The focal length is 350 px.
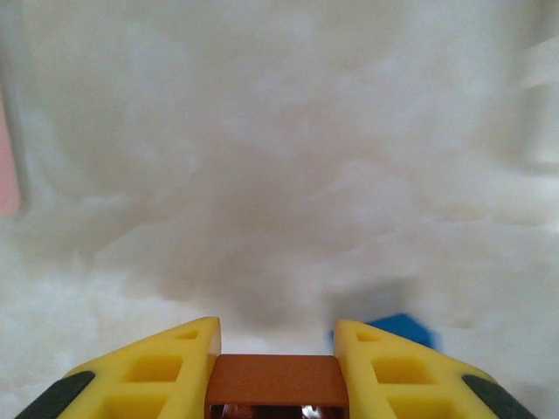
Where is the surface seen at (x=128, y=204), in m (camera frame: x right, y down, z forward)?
(-0.048, -0.003, 0.113)

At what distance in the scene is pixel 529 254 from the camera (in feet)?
0.44

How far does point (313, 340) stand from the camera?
12.6 cm

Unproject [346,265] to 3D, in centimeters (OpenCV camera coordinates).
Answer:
(2.6, 1.9, 12.5)

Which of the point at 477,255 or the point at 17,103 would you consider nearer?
the point at 17,103

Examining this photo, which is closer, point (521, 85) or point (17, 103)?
point (17, 103)

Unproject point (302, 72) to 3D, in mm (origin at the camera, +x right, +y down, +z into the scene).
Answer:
(10, -48, 117)

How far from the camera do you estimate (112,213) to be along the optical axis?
0.11 metres

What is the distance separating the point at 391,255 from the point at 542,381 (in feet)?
0.29

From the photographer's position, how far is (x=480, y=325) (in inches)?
5.30

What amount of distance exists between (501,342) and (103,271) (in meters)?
0.15

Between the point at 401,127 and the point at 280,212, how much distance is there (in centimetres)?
5.3

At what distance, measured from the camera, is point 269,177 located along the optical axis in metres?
0.12

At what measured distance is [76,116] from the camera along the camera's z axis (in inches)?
4.28

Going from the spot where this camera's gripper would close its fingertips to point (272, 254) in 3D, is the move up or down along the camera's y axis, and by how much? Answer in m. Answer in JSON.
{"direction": "up", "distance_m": 0.019}

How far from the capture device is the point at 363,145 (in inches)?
4.80

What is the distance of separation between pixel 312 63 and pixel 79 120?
79mm

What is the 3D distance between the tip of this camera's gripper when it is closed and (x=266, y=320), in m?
0.03

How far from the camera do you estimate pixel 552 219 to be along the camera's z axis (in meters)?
0.14

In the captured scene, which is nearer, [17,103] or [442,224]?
[17,103]

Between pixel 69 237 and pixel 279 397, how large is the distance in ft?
0.28

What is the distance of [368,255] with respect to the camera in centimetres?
12.6

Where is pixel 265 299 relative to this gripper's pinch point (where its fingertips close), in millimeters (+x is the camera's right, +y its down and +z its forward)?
(-4, -3, 28)

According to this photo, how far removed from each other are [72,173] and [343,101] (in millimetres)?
94

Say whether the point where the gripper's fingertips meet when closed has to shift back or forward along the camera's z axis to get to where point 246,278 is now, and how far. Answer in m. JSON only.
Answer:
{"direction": "forward", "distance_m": 0.027}
